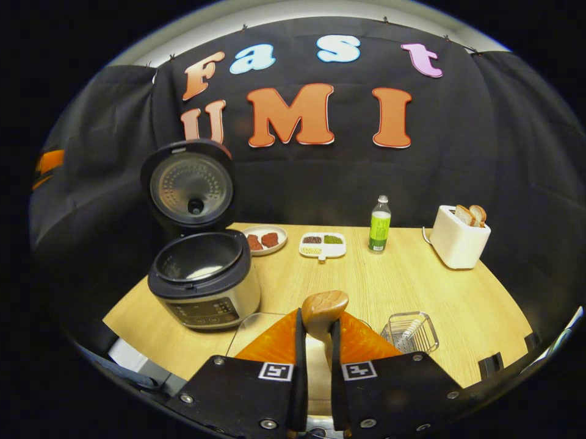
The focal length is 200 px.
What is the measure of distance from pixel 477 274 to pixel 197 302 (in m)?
0.750

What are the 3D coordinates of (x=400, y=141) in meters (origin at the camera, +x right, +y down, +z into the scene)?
(0.427, -0.371, 0.658)

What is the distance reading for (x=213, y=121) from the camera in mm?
785

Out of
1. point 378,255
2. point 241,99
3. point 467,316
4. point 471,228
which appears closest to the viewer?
point 467,316

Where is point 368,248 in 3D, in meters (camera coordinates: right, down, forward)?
(0.266, 0.117, 0.654)

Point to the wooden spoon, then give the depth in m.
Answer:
(324,308), 0.111 m

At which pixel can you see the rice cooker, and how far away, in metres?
[200,269], 0.449 metres

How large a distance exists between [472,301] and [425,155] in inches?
26.07

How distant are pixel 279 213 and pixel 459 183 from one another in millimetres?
878

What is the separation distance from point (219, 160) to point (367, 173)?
599 millimetres

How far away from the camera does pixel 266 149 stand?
2.616ft

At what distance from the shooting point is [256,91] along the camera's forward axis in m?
0.678

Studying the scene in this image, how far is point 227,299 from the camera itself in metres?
0.306

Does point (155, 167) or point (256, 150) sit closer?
point (155, 167)

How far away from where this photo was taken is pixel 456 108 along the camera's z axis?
0.492 m

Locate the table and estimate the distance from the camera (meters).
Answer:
(459, 304), 0.313 meters

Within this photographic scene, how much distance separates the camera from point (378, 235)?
58.8cm

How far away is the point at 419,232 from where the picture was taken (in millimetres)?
717

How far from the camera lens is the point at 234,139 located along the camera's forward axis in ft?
2.651

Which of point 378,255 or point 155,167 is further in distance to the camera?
point 378,255

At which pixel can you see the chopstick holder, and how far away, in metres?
[409, 331], 0.273 metres
